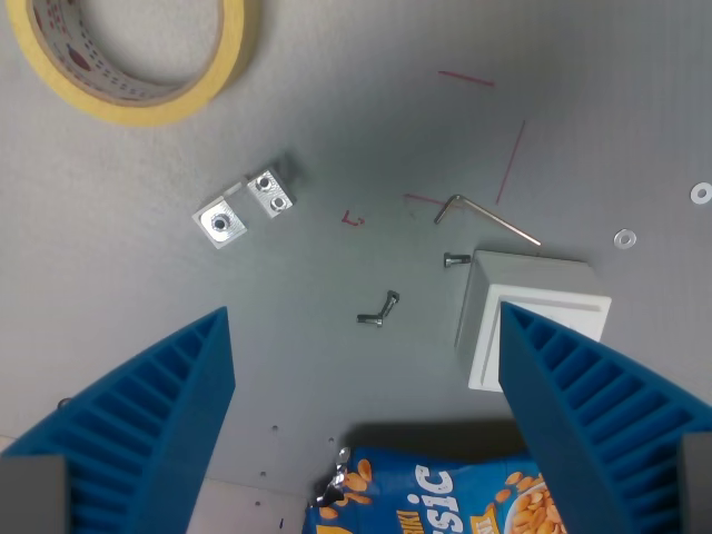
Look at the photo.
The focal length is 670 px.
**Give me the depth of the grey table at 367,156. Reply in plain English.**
397 mm from the camera.

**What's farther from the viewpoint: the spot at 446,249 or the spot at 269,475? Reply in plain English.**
The spot at 269,475 is deeper.

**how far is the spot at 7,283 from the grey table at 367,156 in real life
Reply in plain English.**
They're about 245 mm apart.

